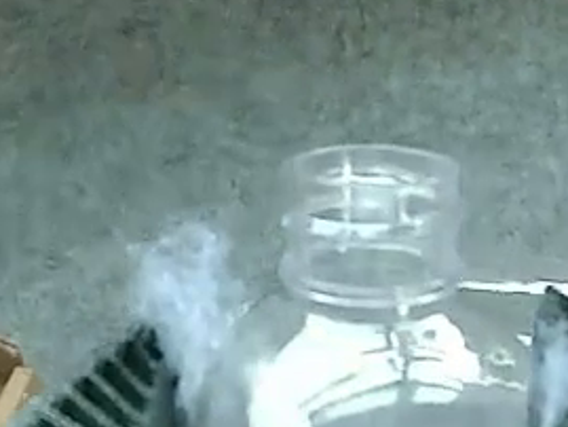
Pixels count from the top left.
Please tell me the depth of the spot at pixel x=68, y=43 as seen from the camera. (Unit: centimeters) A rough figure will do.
38 cm
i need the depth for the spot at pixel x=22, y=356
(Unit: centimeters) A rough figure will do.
30 cm
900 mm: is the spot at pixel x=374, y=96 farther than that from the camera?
No
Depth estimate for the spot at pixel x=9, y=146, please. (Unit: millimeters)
365 mm
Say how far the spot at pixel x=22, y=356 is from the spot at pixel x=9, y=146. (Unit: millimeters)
95 mm
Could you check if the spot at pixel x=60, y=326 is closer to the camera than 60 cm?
Yes
